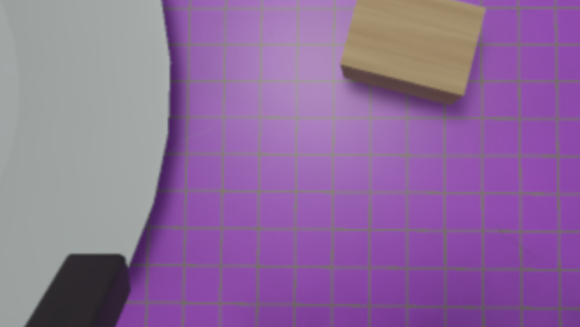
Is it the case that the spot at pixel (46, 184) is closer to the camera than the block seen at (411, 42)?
No.
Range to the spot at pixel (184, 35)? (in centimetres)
Around 23.3 cm.
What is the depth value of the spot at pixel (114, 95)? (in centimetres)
Around 22.3 cm.
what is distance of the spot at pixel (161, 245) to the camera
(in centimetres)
The depth is 23.4 cm.
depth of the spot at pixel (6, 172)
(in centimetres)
Its depth is about 23.5 cm.
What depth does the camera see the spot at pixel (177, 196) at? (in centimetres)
Somewhere near 23.3 cm.
